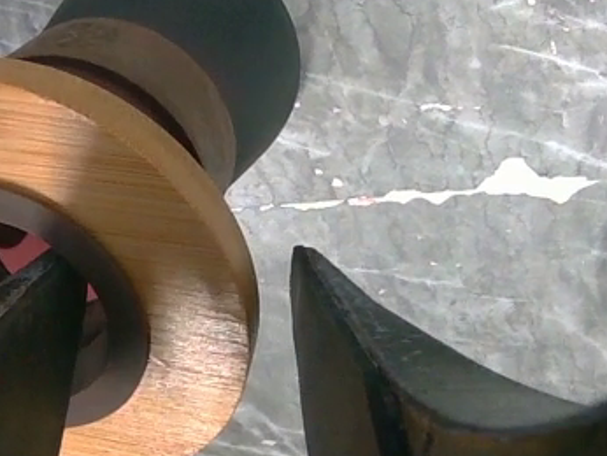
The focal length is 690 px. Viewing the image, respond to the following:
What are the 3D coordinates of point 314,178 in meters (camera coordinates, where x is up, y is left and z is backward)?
(0.020, -0.004, -0.273)

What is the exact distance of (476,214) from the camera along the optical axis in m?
0.274

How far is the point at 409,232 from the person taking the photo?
0.924 feet

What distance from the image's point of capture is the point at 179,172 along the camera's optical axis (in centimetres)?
11.8

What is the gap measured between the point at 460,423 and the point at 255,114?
6.14 inches

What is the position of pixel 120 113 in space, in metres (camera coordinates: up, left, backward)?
(0.020, 0.031, -0.114)

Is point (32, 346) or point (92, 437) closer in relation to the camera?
point (32, 346)

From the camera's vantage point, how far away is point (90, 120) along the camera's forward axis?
0.109 m

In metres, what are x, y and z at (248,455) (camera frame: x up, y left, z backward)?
(-0.117, 0.029, -0.365)

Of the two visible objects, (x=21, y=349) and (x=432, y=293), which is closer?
(x=21, y=349)

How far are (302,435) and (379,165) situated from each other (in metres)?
0.155

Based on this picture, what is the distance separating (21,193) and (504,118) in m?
0.183

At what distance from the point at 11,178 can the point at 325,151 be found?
0.534 ft

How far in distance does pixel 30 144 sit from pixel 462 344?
23.5cm

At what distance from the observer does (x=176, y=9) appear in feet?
0.623

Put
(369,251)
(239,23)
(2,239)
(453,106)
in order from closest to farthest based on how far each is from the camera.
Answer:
(2,239) → (239,23) → (453,106) → (369,251)

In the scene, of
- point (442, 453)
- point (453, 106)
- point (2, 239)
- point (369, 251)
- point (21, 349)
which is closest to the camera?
point (442, 453)

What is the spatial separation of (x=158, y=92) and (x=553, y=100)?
152 millimetres

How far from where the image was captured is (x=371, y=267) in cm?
29.3

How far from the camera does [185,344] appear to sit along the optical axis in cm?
13.5

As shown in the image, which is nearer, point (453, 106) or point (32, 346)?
point (32, 346)

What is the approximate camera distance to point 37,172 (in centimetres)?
11.6

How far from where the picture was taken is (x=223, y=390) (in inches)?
5.56
